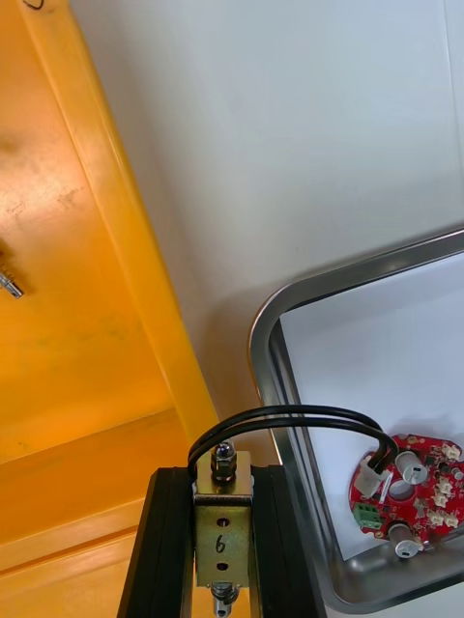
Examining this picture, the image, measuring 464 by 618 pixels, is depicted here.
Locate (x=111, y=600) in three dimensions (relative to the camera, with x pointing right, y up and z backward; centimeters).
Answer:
(-8.3, -22.4, -28.0)

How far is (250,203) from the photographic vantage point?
21.9cm

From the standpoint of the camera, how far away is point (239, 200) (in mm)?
218

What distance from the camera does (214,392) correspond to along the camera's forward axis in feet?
0.81

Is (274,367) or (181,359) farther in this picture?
(274,367)

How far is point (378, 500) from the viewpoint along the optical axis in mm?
277

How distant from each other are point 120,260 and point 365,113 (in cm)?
16.4

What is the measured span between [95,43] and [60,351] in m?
0.17

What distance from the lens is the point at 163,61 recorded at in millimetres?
195

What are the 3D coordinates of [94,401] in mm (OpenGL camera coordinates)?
(-81, -64, -237)

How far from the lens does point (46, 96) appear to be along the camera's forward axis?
0.19m

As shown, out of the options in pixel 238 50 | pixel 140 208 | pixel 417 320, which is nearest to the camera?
pixel 140 208

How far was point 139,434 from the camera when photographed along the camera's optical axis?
0.23 meters

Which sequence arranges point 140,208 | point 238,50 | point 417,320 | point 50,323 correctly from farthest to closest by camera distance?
1. point 417,320
2. point 50,323
3. point 238,50
4. point 140,208

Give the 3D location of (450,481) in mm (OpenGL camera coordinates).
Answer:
(163, -130, -269)

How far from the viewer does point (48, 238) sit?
0.685 ft

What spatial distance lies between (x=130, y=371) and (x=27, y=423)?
73 millimetres

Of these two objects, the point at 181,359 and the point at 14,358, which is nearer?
the point at 181,359

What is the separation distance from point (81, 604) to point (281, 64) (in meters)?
0.39

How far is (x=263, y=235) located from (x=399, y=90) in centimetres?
11.2

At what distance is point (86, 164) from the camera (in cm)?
14.1

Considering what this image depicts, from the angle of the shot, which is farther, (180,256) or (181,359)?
(180,256)

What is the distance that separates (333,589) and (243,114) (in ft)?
1.06
